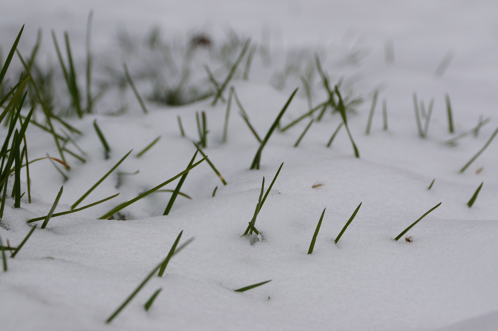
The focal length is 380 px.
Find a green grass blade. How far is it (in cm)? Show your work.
Position in the image: (148, 192)
Endpoints: (98, 219), (206, 157)
Size in the image = sqrt((206 - 98)**2 + (219 - 157)**2) = 125 px
Actual size ~ 6.5 cm
Depth = focal length * actual size / size in the image = 380 * 6.5 / 125 = 19.8 cm
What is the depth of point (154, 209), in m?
0.255
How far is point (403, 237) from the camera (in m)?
0.203
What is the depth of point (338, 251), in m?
0.193
